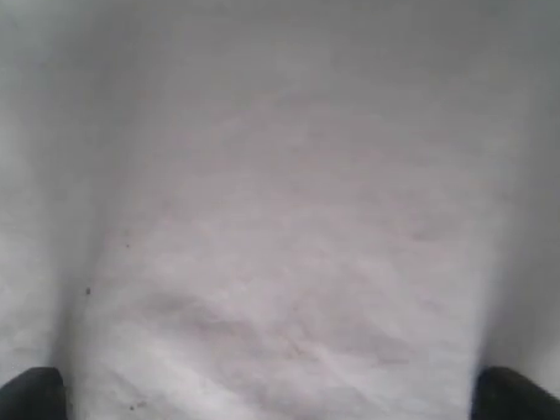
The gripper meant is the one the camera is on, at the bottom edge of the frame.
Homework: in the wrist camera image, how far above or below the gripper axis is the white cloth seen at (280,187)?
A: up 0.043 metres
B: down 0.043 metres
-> A
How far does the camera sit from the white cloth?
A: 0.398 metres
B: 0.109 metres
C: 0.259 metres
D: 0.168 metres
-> B
